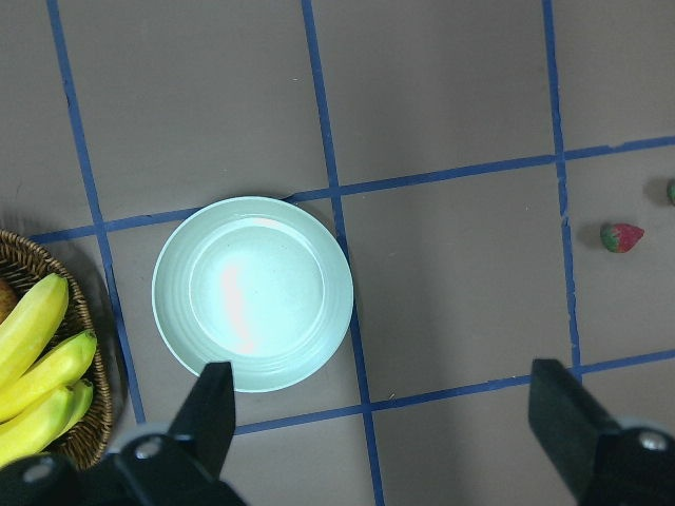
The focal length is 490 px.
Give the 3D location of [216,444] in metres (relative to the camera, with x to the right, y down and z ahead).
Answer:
(-0.033, 0.050, 0.127)

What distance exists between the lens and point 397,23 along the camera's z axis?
48.1 cm

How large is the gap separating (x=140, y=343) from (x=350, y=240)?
9.46 inches

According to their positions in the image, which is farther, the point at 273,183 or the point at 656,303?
the point at 656,303

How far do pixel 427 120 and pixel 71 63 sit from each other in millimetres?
347

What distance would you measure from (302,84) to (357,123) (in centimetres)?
6.5

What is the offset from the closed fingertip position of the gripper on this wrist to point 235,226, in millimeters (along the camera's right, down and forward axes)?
(-121, -63, 330)

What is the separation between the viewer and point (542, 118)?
0.506m

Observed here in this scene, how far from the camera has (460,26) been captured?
0.486 m

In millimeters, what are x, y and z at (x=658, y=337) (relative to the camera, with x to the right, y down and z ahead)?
(350, 97, 551)

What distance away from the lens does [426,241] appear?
1.689ft

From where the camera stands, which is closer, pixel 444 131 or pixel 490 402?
pixel 444 131

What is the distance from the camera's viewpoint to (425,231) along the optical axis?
0.513 m

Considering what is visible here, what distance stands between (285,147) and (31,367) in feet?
1.021

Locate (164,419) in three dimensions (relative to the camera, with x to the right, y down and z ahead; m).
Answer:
(-0.192, 0.178, 0.521)

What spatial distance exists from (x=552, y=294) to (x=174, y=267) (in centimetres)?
39.6

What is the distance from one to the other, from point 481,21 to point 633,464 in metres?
0.484

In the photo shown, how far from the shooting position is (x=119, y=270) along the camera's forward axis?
0.496m

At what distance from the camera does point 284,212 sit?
48.1cm

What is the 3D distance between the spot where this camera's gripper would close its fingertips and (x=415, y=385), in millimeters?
397

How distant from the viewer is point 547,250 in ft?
1.726

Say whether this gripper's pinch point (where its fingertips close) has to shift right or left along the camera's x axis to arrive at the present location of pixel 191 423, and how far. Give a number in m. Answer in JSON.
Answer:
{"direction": "left", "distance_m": 0.046}

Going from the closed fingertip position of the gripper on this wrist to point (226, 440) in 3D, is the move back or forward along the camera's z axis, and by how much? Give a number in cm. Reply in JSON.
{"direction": "back", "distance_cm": 2.3}

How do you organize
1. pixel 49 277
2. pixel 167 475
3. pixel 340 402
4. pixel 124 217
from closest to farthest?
pixel 167 475
pixel 49 277
pixel 124 217
pixel 340 402

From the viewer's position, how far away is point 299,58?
0.479 metres

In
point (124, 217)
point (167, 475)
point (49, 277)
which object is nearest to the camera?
point (167, 475)

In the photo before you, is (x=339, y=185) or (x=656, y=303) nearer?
(x=339, y=185)
